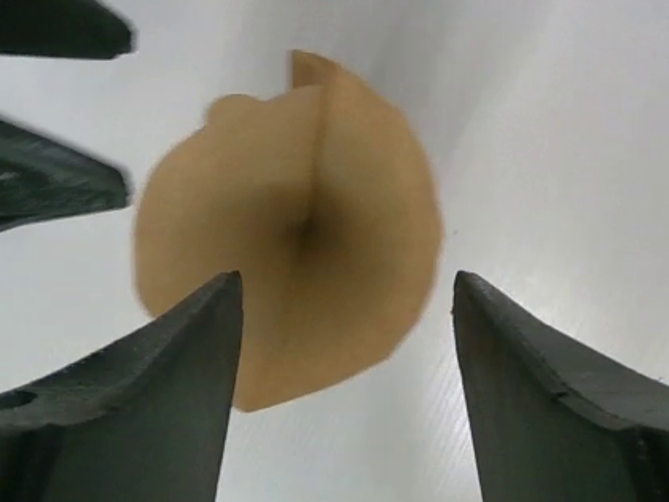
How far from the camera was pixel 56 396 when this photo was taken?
3.14 inches

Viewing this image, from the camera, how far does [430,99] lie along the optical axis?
1.307 feet

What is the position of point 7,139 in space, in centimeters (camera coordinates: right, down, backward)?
(-7.5, -2.6, -14.3)

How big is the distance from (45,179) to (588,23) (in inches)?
13.69

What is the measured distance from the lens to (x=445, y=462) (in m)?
0.421

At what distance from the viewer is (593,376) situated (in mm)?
84

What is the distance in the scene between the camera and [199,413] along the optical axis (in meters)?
0.110

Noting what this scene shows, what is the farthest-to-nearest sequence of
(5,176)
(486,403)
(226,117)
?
(226,117) → (5,176) → (486,403)

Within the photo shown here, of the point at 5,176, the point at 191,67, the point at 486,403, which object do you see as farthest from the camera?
the point at 191,67

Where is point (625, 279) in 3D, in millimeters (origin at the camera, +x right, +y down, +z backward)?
(185, 18, -392)

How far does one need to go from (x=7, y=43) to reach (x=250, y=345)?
0.399 ft

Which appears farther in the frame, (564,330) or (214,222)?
(564,330)

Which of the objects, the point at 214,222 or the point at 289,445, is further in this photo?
the point at 289,445

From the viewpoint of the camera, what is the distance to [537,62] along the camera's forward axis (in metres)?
0.386

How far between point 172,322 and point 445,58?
32.9 centimetres

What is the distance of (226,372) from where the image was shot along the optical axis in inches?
5.31

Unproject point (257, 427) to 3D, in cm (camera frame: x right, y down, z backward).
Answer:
(-5.3, 12.1, -43.8)

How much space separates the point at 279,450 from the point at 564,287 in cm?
22.1

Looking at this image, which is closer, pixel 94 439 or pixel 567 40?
pixel 94 439

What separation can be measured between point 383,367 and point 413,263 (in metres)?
0.225

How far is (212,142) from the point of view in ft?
0.675

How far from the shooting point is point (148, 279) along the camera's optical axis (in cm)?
21.6

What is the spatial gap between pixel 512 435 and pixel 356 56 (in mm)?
343
